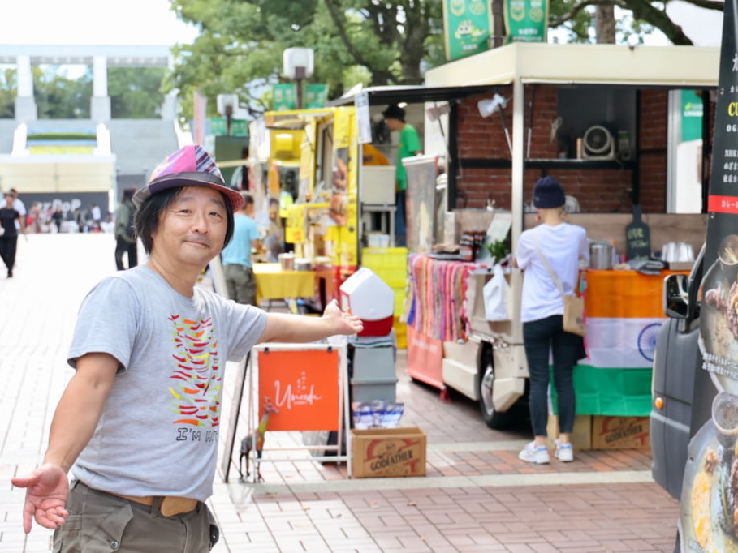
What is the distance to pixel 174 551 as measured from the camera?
305cm

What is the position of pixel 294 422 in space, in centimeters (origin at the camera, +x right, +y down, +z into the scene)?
(-47, 92, 754)

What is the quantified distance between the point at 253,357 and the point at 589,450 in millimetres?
2622

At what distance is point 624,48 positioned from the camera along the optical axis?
28.1 feet

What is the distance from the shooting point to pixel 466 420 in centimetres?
963

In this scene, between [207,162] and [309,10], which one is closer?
[207,162]

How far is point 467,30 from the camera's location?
10.0 metres

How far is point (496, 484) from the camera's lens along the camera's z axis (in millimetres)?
7446

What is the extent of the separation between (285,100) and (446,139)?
41.2 feet

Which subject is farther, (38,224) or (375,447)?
(38,224)

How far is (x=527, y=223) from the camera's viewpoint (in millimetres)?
9145

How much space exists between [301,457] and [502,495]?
150 cm

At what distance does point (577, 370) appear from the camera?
8.50 metres

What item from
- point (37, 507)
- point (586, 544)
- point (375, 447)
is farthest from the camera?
point (375, 447)

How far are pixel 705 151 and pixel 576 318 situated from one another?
3.38 metres

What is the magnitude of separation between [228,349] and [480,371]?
631 centimetres

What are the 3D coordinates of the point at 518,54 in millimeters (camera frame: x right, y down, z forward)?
(1053, -1566, 8381)

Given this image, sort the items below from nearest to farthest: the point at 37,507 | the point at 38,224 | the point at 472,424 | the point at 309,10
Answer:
1. the point at 37,507
2. the point at 472,424
3. the point at 309,10
4. the point at 38,224

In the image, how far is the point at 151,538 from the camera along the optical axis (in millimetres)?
3015

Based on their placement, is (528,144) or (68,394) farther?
(528,144)

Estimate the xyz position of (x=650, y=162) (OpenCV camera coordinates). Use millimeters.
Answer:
(2551, -1033, 10749)

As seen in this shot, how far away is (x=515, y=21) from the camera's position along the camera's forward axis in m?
9.55

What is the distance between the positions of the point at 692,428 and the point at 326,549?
6.80 ft
